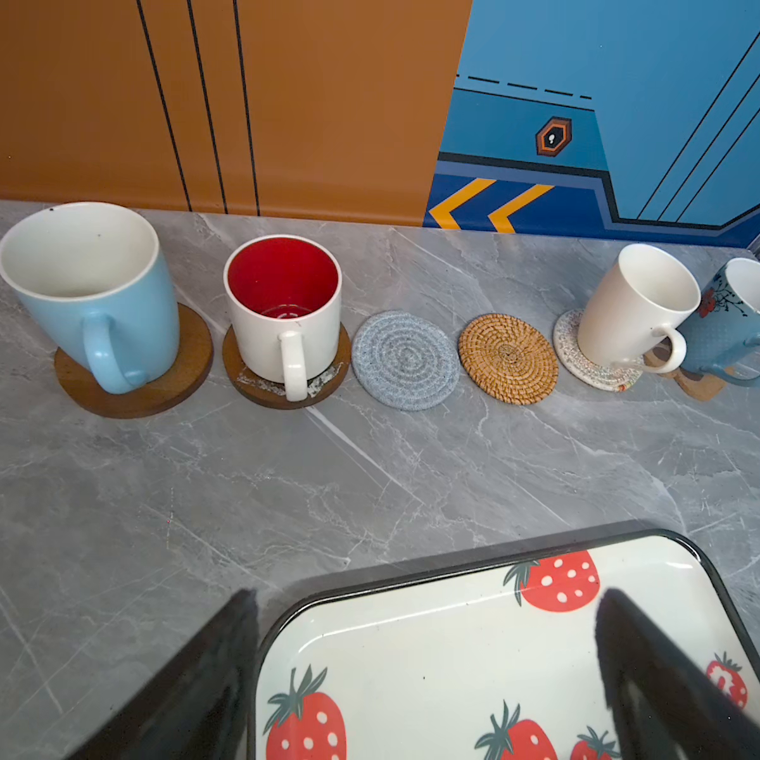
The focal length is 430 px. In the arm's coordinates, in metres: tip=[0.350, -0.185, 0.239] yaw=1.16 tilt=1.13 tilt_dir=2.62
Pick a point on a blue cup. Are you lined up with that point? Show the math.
Blue cup: pixel (79, 257)
Spot straight below the gripper: (342, 685)
Gap right in the image ≈ -0.211 m
Gap up in the image ≈ 0.223 m
Image right, in the arm's axes = (cos(yaw), sin(yaw)) = (cos(1.16), sin(1.16)) = (0.399, 0.917)
Image up, in the arm's axes = (-sin(yaw), cos(yaw)) = (-0.917, 0.399)
Move = gap right × image right + gap up × image up = -0.211 × (0.399, 0.917) + 0.223 × (-0.917, 0.399) = (-0.289, -0.105) m
Goal = tip + move = (0.350, -0.185) + (-0.289, -0.105) = (0.061, -0.290) m
Length of the move = √((-0.289)² + (-0.105)²) = 0.307 m
Lined up (within 0.02 m)? 0.307 ≥ 0.02, so no
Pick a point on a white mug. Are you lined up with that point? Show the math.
White mug: pixel (645, 299)
Spot straight below the gripper: (342, 685)
Gap right in the image ≈ 0.222 m
Gap up in the image ≈ 0.254 m
Image right, in the arm's axes = (cos(yaw), sin(yaw)) = (cos(1.16), sin(1.16)) = (0.399, 0.917)
Image up, in the arm's axes = (-sin(yaw), cos(yaw)) = (-0.917, 0.399)
Move = gap right × image right + gap up × image up = 0.222 × (0.399, 0.917) + 0.254 × (-0.917, 0.399) = (-0.144, 0.305) m
Goal = tip + move = (0.350, -0.185) + (-0.144, 0.305) = (0.206, 0.120) m
Length of the move = √((-0.144)² + 0.305²) = 0.337 m
Lined up (within 0.02 m)? 0.337 ≥ 0.02, so no
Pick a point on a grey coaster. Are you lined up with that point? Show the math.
Grey coaster: pixel (404, 354)
Spot straight below the gripper: (342, 685)
Gap right in the image ≈ 0.030 m
Gap up in the image ≈ 0.246 m
Image right, in the arm's axes = (cos(yaw), sin(yaw)) = (cos(1.16), sin(1.16)) = (0.399, 0.917)
Image up, in the arm's axes = (-sin(yaw), cos(yaw)) = (-0.917, 0.399)
Move = gap right × image right + gap up × image up = 0.030 × (0.399, 0.917) + 0.246 × (-0.917, 0.399) = (-0.214, 0.126) m
Goal = tip + move = (0.350, -0.185) + (-0.214, 0.126) = (0.136, -0.059) m
Length of the move = √((-0.214)² + 0.126²) = 0.248 m
Lined up (within 0.02 m)? 0.248 ≥ 0.02, so no
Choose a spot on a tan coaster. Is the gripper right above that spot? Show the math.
Tan coaster: pixel (505, 352)
Spot straight below the gripper: (342, 685)
Gap right in the image ≈ 0.137 m
Gap up in the image ≈ 0.267 m
Image right, in the arm's axes = (cos(yaw), sin(yaw)) = (cos(1.16), sin(1.16)) = (0.399, 0.917)
Image up, in the arm's axes = (-sin(yaw), cos(yaw)) = (-0.917, 0.399)
Move = gap right × image right + gap up × image up = 0.137 × (0.399, 0.917) + 0.267 × (-0.917, 0.399) = (-0.190, 0.232) m
Goal = tip + move = (0.350, -0.185) + (-0.190, 0.232) = (0.160, 0.047) m
Length of the move = √((-0.190)² + 0.232²) = 0.300 m
Lined up (within 0.02 m)? 0.300 ≥ 0.02, so no
